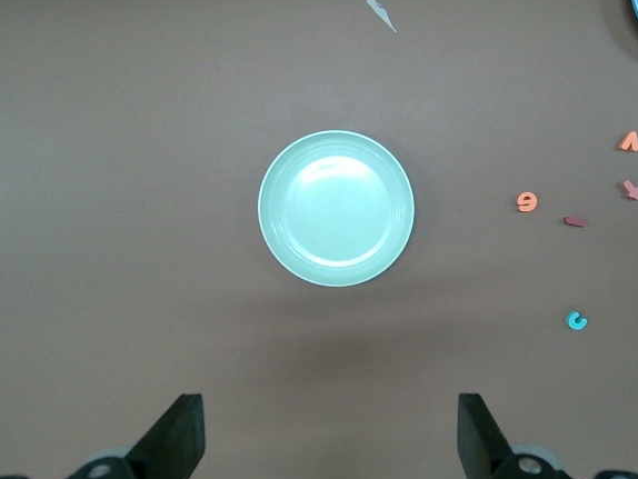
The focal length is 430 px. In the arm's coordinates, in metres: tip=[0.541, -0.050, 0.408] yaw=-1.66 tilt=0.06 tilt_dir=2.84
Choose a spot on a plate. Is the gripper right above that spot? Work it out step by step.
Plate: pixel (337, 202)
Going straight down, the gripper lands at: (355, 243)
Error right in the picture ≈ -0.022 m
Error up in the picture ≈ 0.054 m
Picture right, in the arm's axes = (cos(yaw), sin(yaw)) = (cos(-1.66), sin(-1.66)) = (-0.089, -0.996)
Picture up, in the arm's axes = (-sin(yaw), cos(yaw)) = (0.996, -0.089)
Move = error right × picture right + error up × picture up = -0.022 × (-0.089, -0.996) + 0.054 × (0.996, -0.089) = (0.056, 0.017) m
Goal = tip + move = (0.541, -0.050) + (0.056, 0.017) = (0.597, -0.033) m
Distance to move = √(0.056² + 0.017²) = 0.059 m
Lined up (within 0.02 m)? 0.059 ≥ 0.02, so no
